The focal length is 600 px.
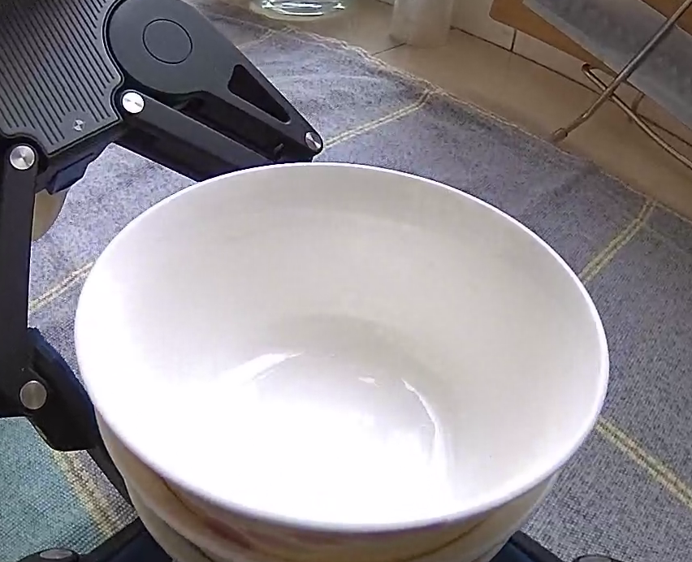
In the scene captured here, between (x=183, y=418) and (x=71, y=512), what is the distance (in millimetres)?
87

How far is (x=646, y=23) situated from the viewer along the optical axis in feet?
0.96

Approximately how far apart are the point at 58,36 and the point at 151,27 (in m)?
0.03

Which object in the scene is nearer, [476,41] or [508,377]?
[508,377]

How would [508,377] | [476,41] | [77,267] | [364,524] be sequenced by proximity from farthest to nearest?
[476,41]
[77,267]
[508,377]
[364,524]

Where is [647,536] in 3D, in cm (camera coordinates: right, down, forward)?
(10.8, 8.6, 17.9)

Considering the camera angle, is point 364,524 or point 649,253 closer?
point 364,524

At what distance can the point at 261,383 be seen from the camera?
0.473ft

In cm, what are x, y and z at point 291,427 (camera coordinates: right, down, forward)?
(-1.3, 3.4, 13.8)

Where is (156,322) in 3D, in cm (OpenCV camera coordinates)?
(-4.1, 0.8, 12.7)

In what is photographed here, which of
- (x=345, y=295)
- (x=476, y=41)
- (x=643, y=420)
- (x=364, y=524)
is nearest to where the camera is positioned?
(x=364, y=524)

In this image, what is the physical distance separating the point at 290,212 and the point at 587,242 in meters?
0.19

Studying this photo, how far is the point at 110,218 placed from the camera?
0.921 ft

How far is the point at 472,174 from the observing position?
0.32 metres

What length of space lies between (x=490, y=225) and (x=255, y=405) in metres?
0.07

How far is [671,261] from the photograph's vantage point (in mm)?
285

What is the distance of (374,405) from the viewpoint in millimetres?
144

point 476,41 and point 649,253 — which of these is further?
point 476,41

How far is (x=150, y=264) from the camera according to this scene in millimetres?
127

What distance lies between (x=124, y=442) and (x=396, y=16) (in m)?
0.44

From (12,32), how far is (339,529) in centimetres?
15.7

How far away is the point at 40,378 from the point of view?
13.5 centimetres

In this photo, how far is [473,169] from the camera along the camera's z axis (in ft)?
1.05
